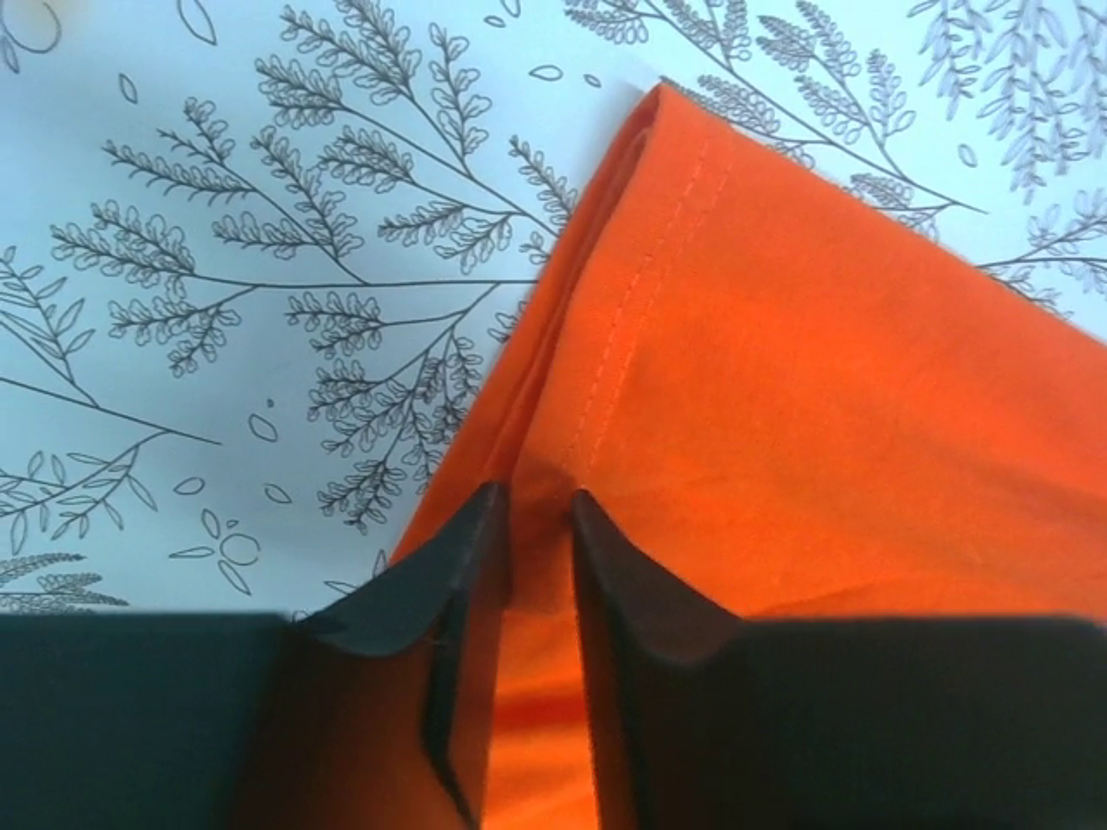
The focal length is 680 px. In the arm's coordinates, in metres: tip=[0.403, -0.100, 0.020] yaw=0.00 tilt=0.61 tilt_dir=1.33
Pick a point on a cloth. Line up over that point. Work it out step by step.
Cloth: pixel (820, 415)
Going straight down, the gripper lands at: (533, 503)
Offset right in the image ≈ 0.063 m
Offset up in the image ≈ 0.019 m
Image right, in the arm's axes = (cos(yaw), sin(yaw)) = (cos(0.00), sin(0.00)) = (1.000, 0.000)
Image up, in the arm's axes = (-sin(yaw), cos(yaw)) = (0.000, 1.000)
Move = offset right * image right + offset up * image up = 0.063 * (1.000, 0.000) + 0.019 * (0.000, 1.000) = (0.063, 0.019) m
Goal = tip + move = (0.403, -0.100) + (0.063, 0.019) = (0.466, -0.081) m
Distance to move = sqrt(0.063^2 + 0.019^2) = 0.066 m
Lined up to begin with (within 0.02 m)? 0.066 >= 0.02, so no
